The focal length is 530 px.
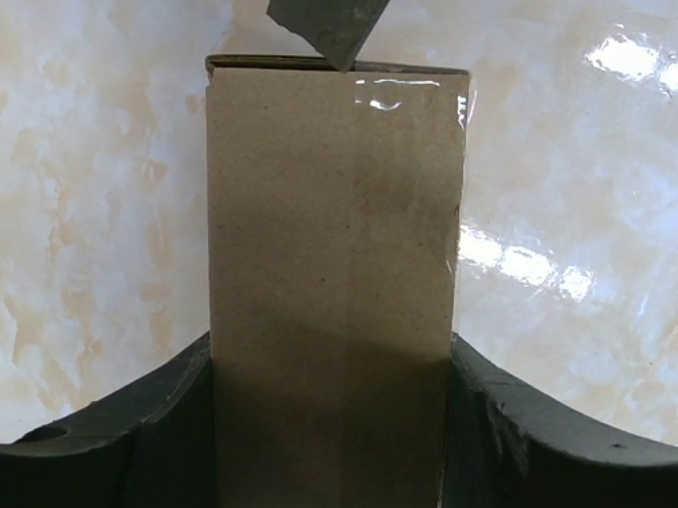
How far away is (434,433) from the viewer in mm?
113

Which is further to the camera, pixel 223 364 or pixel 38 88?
pixel 38 88

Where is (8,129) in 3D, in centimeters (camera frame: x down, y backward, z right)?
(-4.6, -19.2, -12.3)

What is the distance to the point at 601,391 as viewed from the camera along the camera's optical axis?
20.9 cm

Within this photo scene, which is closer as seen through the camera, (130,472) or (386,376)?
(130,472)

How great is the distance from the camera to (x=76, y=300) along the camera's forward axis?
8.06 inches

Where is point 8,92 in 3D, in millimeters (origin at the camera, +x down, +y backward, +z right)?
(-59, -190, -121)

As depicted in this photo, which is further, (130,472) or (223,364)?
(223,364)

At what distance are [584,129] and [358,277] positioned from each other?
128 millimetres

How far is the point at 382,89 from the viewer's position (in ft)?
0.329

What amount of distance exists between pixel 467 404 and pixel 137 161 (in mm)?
151

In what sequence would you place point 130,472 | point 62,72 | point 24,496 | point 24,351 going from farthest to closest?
point 24,351
point 62,72
point 130,472
point 24,496

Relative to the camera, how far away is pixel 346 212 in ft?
0.341

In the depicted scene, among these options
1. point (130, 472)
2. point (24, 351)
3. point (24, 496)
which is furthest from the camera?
point (24, 351)

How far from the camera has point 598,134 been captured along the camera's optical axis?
190 millimetres

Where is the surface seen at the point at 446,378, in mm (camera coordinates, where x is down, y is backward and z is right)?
(26, -111, 23)

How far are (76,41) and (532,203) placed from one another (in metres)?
0.175

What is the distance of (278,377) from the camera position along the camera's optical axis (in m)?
0.110

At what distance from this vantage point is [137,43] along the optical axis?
0.611 ft

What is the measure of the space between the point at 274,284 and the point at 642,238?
0.155m

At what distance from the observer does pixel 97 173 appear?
195mm

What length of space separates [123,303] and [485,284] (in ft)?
0.461

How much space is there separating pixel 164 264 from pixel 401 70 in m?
0.134
